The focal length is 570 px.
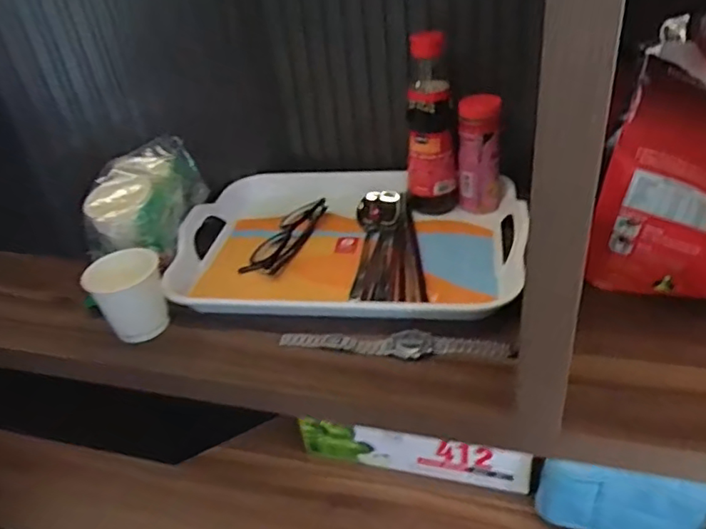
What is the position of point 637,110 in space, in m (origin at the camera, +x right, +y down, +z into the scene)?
(0.217, -0.118, 0.438)

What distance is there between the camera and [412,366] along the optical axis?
49.1cm

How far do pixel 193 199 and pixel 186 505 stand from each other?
561mm

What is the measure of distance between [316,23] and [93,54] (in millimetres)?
235

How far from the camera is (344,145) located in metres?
0.70

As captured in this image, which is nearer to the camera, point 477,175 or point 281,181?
point 477,175

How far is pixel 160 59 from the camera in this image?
2.186 ft

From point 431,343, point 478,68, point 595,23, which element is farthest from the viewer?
point 478,68

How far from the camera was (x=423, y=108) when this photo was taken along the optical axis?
23.38 inches

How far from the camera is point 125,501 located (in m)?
0.93

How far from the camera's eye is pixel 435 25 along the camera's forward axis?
0.60m

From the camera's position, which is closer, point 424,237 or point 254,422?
point 424,237

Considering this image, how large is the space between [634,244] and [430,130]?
0.23 m

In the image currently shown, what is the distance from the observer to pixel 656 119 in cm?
43.5

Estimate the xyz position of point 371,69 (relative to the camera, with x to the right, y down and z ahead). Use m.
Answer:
(0.021, -0.222, 0.654)

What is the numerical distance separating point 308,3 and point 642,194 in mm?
396

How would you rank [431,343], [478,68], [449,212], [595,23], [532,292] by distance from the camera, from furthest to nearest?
[449,212], [478,68], [431,343], [532,292], [595,23]

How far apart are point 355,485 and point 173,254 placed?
492 mm

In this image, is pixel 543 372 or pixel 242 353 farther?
pixel 242 353

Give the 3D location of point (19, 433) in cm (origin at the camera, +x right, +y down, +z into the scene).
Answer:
(-51.0, 25.8, 87.8)

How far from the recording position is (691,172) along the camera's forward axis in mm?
438

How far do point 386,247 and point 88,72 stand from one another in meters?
0.34

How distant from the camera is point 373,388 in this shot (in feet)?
1.58
